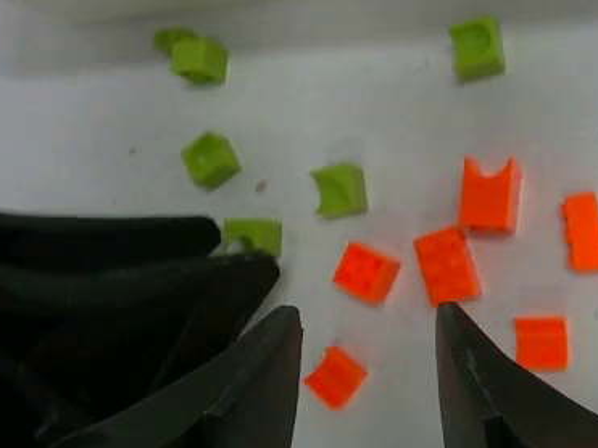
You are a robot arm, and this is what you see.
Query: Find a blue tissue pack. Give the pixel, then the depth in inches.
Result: No blue tissue pack in this image.
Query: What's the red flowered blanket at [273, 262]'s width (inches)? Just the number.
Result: Not in the image.
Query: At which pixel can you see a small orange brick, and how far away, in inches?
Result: [336, 377], 8.8 in
